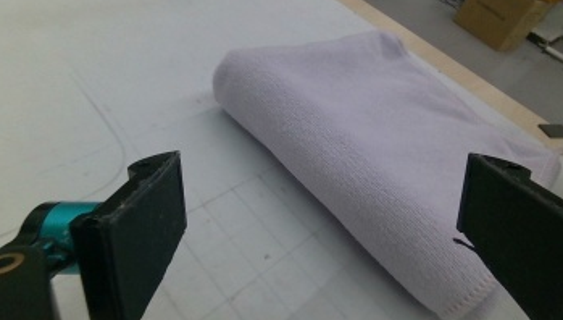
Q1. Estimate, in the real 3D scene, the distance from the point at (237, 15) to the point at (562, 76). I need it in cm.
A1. The distance is about 293.7 cm.

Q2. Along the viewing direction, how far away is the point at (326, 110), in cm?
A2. Roughly 20.1 cm.

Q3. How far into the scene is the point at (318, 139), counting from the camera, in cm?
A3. It's about 18.9 cm away.

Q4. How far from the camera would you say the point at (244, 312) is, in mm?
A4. Maybe 157 mm.

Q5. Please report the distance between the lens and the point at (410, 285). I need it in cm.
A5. Roughly 16.6 cm.

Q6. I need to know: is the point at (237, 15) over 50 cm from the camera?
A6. no

